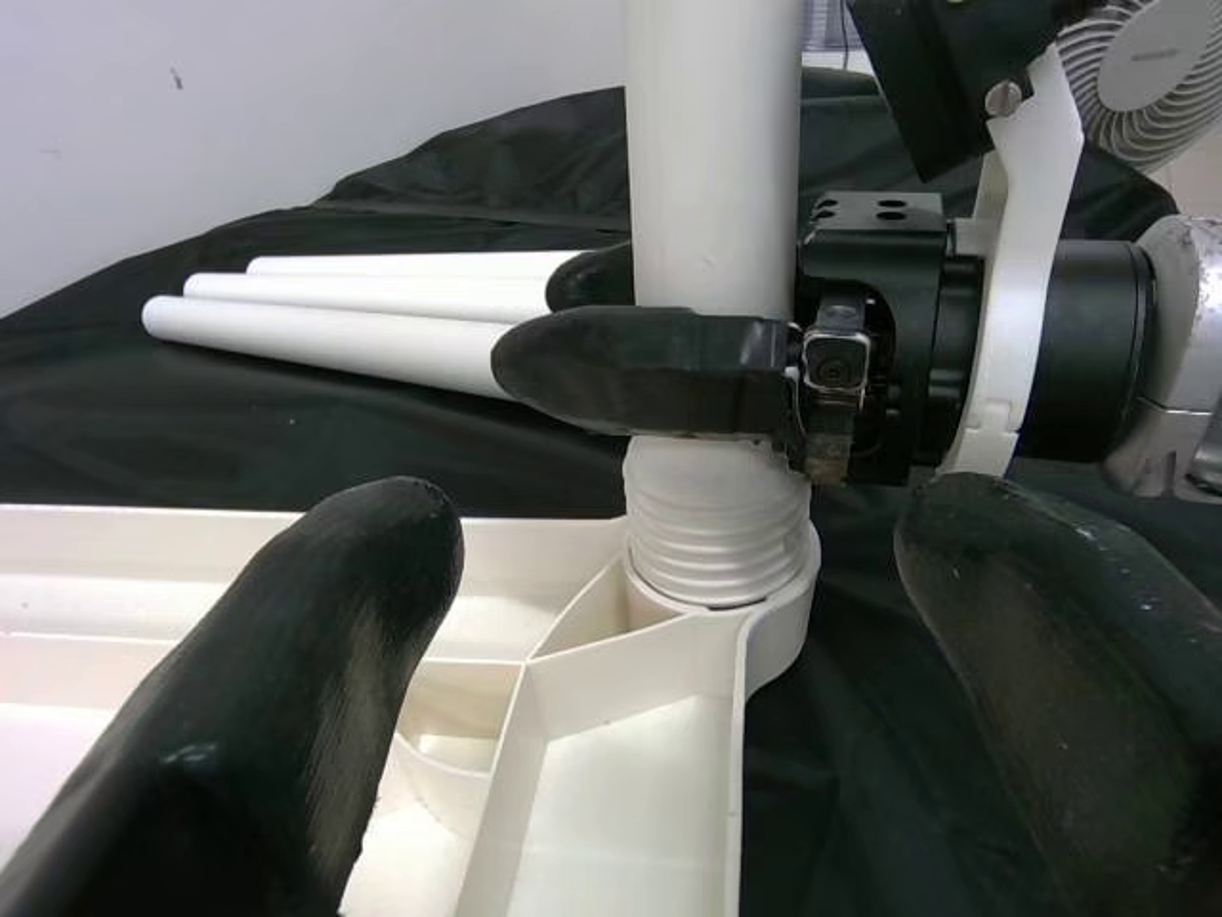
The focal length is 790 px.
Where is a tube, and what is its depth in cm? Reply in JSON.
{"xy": [426, 352], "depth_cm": 33.6}
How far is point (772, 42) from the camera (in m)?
0.131
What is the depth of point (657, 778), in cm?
19.0
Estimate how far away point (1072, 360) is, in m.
0.144
